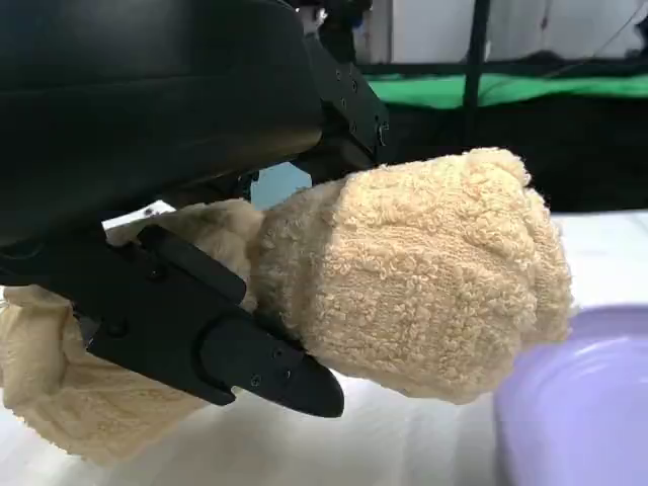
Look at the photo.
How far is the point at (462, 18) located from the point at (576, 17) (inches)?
13.3
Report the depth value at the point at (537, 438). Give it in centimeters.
15.0
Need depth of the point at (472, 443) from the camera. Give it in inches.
6.7
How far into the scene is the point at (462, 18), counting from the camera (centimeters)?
131.7
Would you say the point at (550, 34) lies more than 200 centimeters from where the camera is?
No
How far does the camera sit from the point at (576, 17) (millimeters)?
1144
